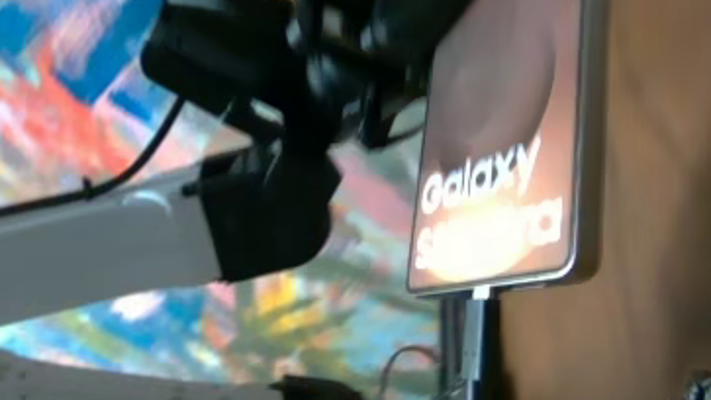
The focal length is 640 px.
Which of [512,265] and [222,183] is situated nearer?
[512,265]

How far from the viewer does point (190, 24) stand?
0.961 ft

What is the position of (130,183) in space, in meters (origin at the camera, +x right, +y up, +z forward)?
(-0.119, 0.009, 0.330)

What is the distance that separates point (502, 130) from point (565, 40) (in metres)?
0.029

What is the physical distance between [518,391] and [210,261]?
26.6 cm

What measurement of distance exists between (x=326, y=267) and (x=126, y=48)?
51.6 centimetres

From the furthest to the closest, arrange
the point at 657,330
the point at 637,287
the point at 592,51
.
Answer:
the point at 637,287 > the point at 657,330 > the point at 592,51

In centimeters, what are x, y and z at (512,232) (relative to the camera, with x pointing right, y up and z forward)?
(4.1, -0.8, 16.7)

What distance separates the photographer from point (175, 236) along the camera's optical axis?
0.316m

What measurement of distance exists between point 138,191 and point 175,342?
1.156 metres

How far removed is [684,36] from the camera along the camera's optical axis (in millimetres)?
442

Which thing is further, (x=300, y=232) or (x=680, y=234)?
(x=680, y=234)

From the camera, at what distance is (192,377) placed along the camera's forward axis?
1.483 m

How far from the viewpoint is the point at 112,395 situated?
356 mm

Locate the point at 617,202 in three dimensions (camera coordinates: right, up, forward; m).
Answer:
(0.180, -0.002, 0.442)

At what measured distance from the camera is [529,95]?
17.5 cm

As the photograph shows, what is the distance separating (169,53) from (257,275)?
11.8 centimetres

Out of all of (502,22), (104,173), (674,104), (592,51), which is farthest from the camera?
(104,173)

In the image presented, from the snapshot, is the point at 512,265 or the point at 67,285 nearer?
the point at 512,265

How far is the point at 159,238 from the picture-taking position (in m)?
0.316

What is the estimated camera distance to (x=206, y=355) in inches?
55.54

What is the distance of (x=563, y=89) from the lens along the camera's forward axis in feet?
0.535

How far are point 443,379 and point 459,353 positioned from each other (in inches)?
0.99
